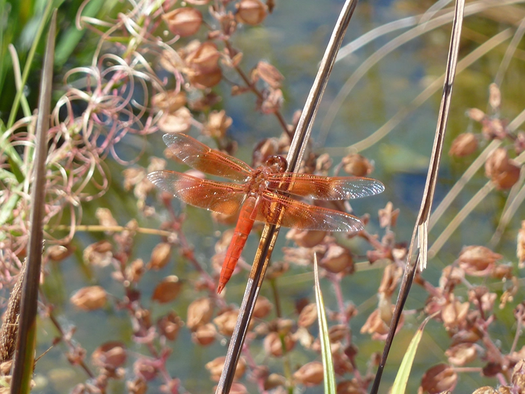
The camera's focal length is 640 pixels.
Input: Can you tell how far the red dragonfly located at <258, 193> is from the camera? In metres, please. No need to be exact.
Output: 0.24 metres
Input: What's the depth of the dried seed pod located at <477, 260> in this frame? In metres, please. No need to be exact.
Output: 0.22 metres
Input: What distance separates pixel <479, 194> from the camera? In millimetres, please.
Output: 292 millimetres
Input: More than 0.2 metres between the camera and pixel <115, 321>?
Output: Yes
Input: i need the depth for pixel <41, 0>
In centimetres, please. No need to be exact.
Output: 30 centimetres
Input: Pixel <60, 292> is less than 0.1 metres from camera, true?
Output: No
